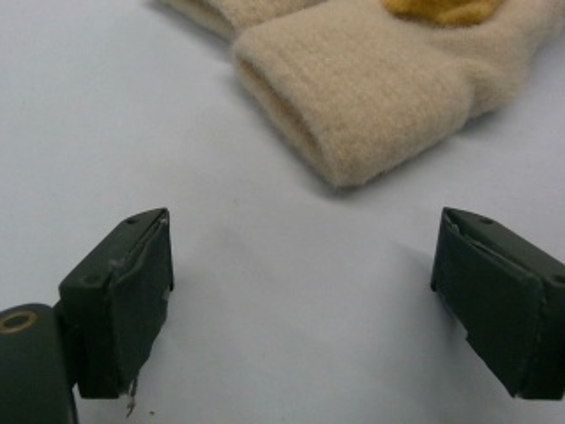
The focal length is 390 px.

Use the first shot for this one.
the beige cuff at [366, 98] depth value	11.5 centimetres
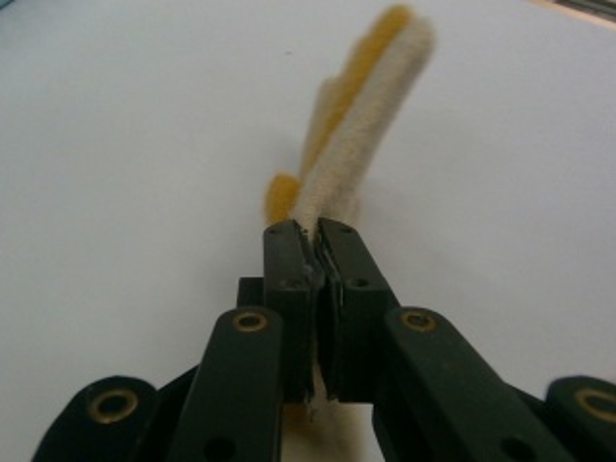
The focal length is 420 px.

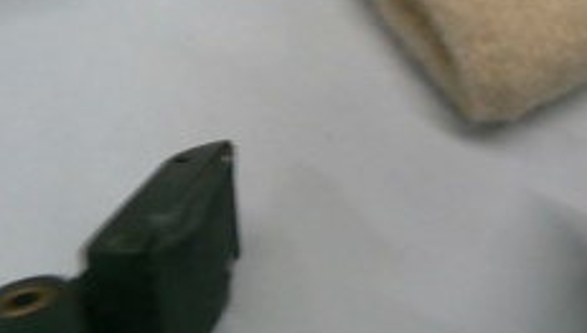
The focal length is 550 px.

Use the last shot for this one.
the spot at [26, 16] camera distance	14.4 centimetres
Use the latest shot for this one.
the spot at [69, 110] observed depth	13.0 centimetres
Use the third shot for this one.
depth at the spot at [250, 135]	12.2 centimetres
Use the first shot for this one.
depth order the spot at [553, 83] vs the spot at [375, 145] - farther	The spot at [553, 83]
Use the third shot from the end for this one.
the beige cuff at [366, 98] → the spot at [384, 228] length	3.9 centimetres
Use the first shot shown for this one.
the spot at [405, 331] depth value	10.1 centimetres
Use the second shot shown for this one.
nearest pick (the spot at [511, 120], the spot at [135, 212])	The spot at [135, 212]
